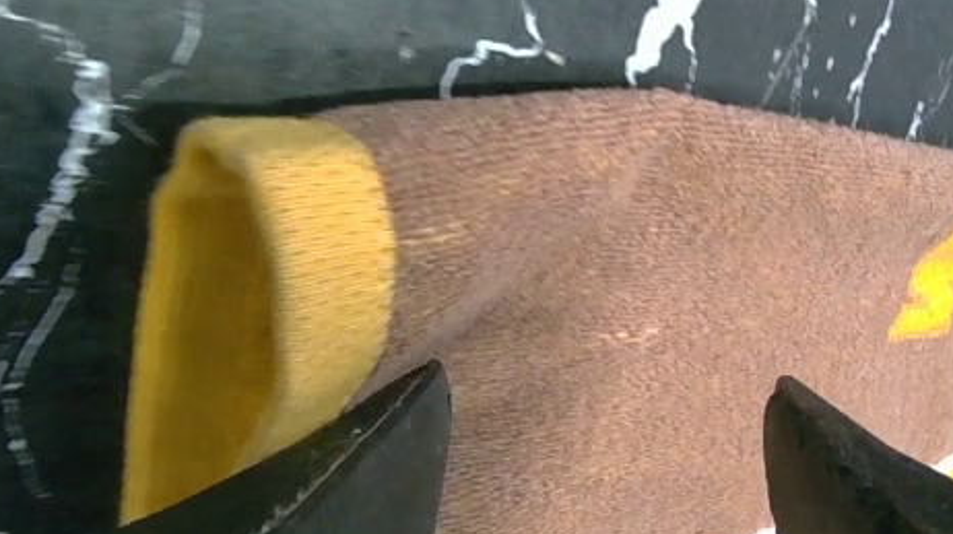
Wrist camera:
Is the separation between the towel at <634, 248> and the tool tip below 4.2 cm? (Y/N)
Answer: Y
